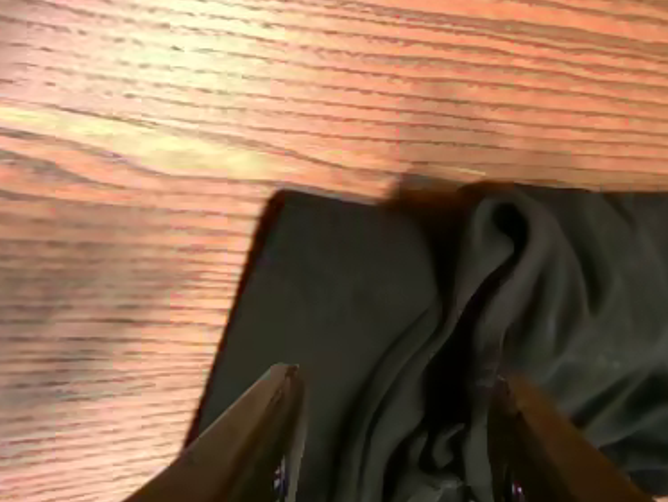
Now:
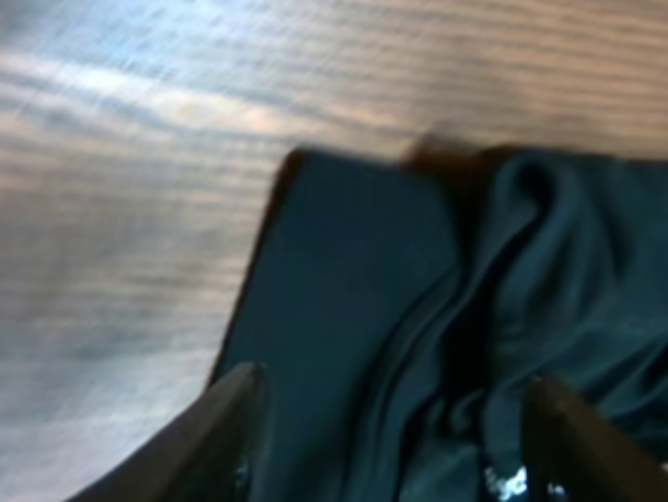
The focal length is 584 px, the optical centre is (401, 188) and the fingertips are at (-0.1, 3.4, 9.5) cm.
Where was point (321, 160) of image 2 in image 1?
[302, 201]
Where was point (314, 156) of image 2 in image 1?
[295, 198]
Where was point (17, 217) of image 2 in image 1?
[2, 264]
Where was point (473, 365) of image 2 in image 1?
[454, 400]
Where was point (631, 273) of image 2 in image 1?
[606, 306]
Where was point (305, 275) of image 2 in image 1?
[287, 314]
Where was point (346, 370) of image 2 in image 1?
[329, 406]
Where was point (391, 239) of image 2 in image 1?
[371, 277]
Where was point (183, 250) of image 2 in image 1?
[166, 292]
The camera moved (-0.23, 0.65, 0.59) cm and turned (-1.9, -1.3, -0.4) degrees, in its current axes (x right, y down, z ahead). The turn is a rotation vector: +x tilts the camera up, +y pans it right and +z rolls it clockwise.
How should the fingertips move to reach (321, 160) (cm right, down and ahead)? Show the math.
In image 1: (302, 201)
Lens distortion: small
Without the rotation = (302, 201) rotated by (1.9, 1.3, 0.4) degrees = (316, 181)
Parallax in y = 181 − 160 = 21 px
Pixels from centre = 181 − 188 = -7 px
Depth = (focal length × move down − pixels from centre × move ahead) ÷ parallax = (584 × 0.65 − (-7) × 0.59) ÷ 21 = (379.6 − (-4.13)) ÷ 21 = 383.73 ÷ 21 = 18.3 cm
Right of the camera = (x − centre x) × depth ÷ focal length = (321 − 401) × 18.3 ÷ 584 = -2.5 cm
Down from the camera = (y − centre y) × depth ÷ focal length = (160 − 188) × 18.3 ÷ 584 = -0.9 cm
Offset = (right, down, depth) − fingertips = (-2.5, -0.9, 18.3) − (-0.1, 3.4, 9.5) = (-2.4, -4.3, 8.8) cm
Would closing now pinch that exact spot? no
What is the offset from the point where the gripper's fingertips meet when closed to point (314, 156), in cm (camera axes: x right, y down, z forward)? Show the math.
In image 1: (295, 198)
Lens distortion: small
Without the rotation = (295, 198) rotated by (1.9, 1.3, 0.4) degrees = (309, 178)
Parallax in y = 178 − 156 = 22 px
Pixels from centre = 178 − 188 = -10 px
Depth = (focal length × move down − pixels from centre × move ahead) ÷ parallax = (584 × 0.65 − (-10) × 0.59) ÷ 22 = (379.6 − (-5.9)) ÷ 22 = 385.5 ÷ 22 = 17.5 cm
Right of the camera = (x − centre x) × depth ÷ focal length = (314 − 401) × 17.5 ÷ 584 = -2.6 cm
Down from the camera = (y − centre y) × depth ÷ focal length = (156 − 188) × 17.5 ÷ 584 = -1.0 cm
Offset = (right, down, depth) − fingertips = (-2.6, -1.0, 17.5) − (-0.1, 3.4, 9.5) = (-2.5, -4.4, 8.0) cm
Would closing now pinch that exact spot? no
